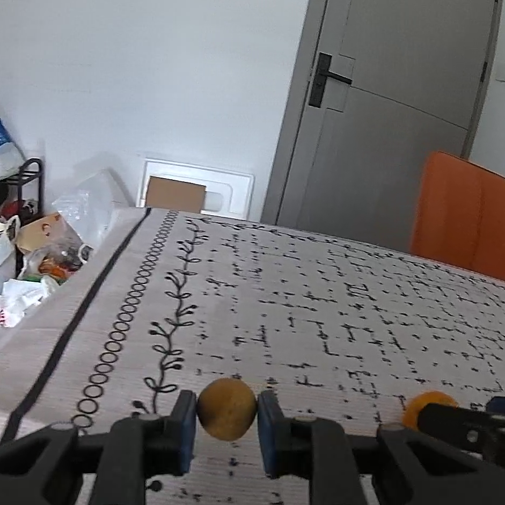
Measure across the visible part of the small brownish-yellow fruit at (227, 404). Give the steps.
True size ≈ 2.2 cm
Edges: (227, 378), (227, 440)
Size in the image = 440 - 378 = 62 px
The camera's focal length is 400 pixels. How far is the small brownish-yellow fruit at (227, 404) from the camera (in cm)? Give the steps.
Distance from the camera = focal length * true size / size in the image = 400 * 2.2 / 62 = 14.2 cm
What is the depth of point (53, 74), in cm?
138.1
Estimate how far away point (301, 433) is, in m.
0.102
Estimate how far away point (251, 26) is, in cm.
129.8
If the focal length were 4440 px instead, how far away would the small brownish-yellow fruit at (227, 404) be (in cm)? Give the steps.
Distance from the camera = focal length * true size / size in the image = 4440 * 2.2 / 62 = 157.5 cm
